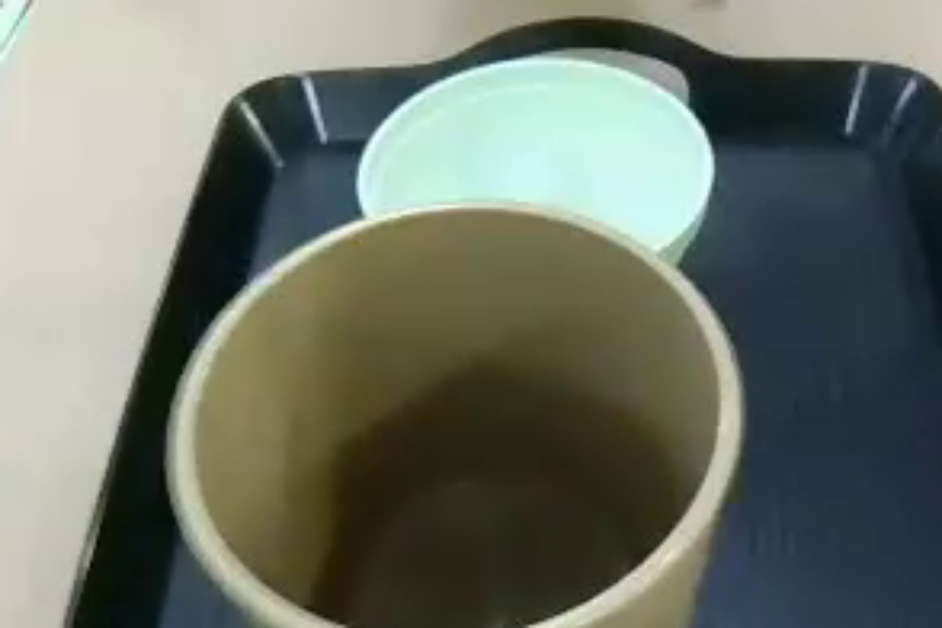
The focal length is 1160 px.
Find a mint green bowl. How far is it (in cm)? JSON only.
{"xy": [571, 136], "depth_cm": 38.5}
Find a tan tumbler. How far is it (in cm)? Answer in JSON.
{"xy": [459, 424], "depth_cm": 23.9}
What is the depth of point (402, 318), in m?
0.215
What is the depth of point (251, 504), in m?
0.196
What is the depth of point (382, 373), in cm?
22.2
